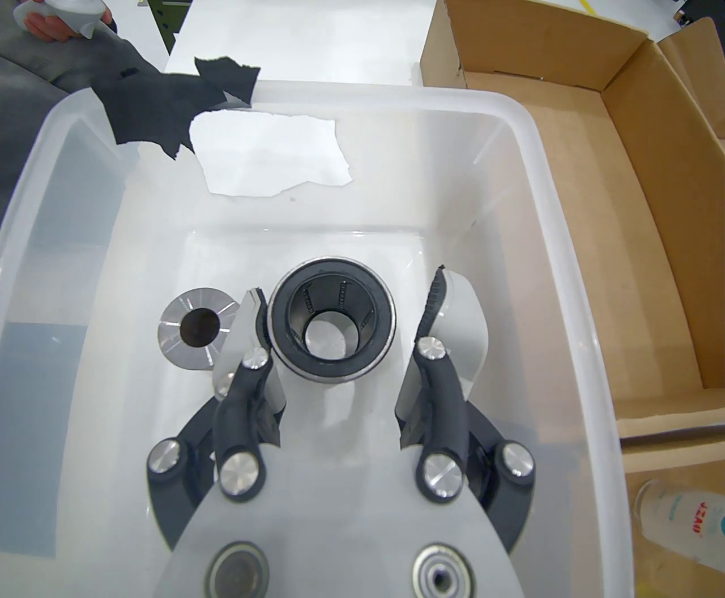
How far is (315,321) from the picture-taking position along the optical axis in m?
0.178

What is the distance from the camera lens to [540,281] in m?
0.098

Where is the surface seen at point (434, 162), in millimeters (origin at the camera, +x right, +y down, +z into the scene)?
(42, -67, 141)

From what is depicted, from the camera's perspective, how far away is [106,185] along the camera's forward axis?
123 millimetres

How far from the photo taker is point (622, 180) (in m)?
0.230

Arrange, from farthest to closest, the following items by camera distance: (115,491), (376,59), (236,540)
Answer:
1. (376,59)
2. (115,491)
3. (236,540)

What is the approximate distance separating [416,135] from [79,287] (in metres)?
0.165

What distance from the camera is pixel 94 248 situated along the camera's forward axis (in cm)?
11.9

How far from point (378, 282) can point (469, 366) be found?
4.7 cm

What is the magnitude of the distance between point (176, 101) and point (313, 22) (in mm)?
270

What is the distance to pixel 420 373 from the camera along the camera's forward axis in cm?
8.2

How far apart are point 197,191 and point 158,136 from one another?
1.60 inches

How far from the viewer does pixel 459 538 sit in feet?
0.158

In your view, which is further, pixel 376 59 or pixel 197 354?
pixel 376 59

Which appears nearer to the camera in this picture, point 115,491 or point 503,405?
point 503,405

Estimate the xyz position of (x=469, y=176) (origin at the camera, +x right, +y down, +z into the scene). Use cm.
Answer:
(6.2, -6.0, 14.1)

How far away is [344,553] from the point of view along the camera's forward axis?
4.7cm

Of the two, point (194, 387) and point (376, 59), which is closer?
point (194, 387)

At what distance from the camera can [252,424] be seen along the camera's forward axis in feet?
0.224

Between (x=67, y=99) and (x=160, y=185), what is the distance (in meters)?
0.056

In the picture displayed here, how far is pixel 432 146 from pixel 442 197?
0.135ft

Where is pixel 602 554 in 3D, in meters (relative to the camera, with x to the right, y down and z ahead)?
(0.073, 0.077, 0.067)

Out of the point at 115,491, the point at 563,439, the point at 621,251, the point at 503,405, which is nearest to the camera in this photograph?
the point at 563,439
